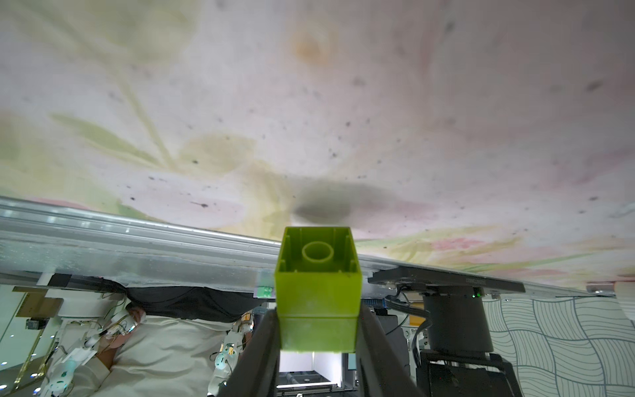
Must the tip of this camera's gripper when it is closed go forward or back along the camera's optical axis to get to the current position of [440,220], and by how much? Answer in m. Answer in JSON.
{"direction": "forward", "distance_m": 0.017}

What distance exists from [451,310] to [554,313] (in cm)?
38.1

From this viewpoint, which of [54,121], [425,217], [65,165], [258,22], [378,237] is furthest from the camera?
[378,237]

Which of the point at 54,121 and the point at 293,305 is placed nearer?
the point at 54,121

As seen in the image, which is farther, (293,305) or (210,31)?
(293,305)

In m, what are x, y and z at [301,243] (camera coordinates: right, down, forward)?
(-0.006, 0.021, 0.105)

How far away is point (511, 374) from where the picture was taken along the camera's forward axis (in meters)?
0.201

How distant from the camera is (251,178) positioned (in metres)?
0.085

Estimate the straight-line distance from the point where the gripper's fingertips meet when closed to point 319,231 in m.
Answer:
0.037

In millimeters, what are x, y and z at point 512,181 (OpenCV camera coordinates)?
(66, -4, 74)

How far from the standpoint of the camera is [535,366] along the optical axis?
43.3 centimetres

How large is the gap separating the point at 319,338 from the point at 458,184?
8.1 cm

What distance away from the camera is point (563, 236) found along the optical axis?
122 millimetres

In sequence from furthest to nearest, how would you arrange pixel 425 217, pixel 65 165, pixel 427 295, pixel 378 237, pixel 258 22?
pixel 427 295, pixel 378 237, pixel 425 217, pixel 65 165, pixel 258 22

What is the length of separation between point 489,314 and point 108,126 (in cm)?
70.0

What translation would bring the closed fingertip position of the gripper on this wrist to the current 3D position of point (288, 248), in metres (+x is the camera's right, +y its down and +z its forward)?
(-0.012, -0.028, 0.008)

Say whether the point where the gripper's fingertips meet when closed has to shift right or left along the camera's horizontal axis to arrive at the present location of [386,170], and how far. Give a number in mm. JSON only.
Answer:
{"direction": "right", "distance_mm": 23}

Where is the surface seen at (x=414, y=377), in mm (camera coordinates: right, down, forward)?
(94, 159, 208)

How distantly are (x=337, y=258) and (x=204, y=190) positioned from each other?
0.067 metres

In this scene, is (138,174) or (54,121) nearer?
(54,121)

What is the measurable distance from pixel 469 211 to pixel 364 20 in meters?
0.094

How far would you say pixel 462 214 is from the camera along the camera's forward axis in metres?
0.105

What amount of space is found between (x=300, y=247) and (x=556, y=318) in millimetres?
597

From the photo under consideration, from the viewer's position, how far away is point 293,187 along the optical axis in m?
0.090

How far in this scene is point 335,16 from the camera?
0.036 metres

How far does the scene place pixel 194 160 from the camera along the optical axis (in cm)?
7.4

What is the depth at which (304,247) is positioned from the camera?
9.7 cm
